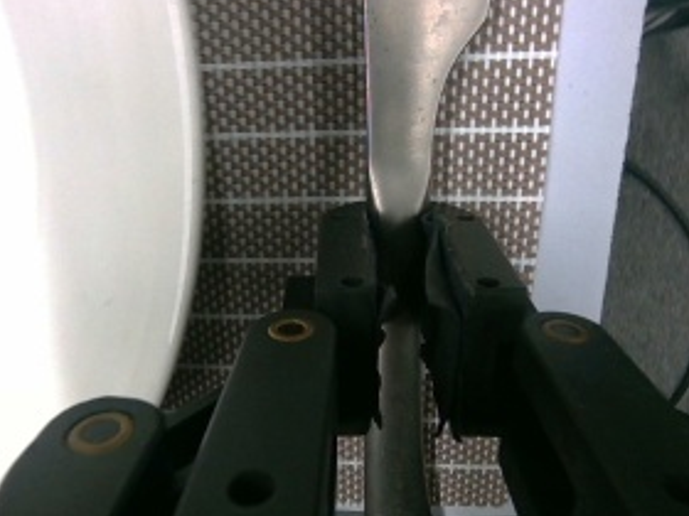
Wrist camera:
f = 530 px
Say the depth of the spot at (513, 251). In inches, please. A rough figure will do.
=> 4 inches.
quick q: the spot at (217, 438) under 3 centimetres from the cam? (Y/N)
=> N.
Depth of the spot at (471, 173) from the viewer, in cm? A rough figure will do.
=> 10 centimetres.
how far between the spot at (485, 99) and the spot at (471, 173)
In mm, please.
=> 14 millimetres.
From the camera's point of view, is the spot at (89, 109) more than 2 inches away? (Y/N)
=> Y.
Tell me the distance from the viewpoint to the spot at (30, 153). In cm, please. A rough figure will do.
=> 10 centimetres.
